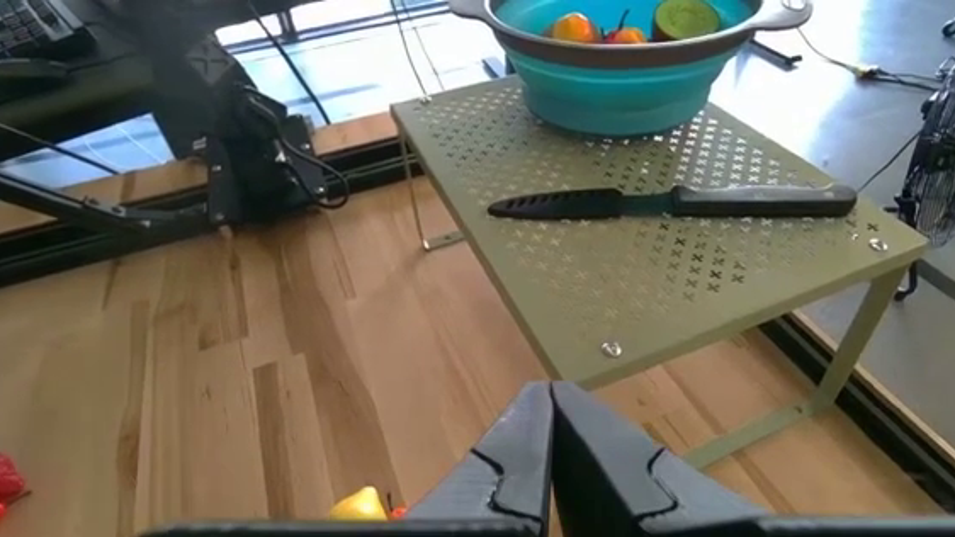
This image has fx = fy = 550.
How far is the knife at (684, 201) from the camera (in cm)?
32.5
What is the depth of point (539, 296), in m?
0.293
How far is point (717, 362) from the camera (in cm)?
44.2
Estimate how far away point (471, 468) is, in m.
0.068
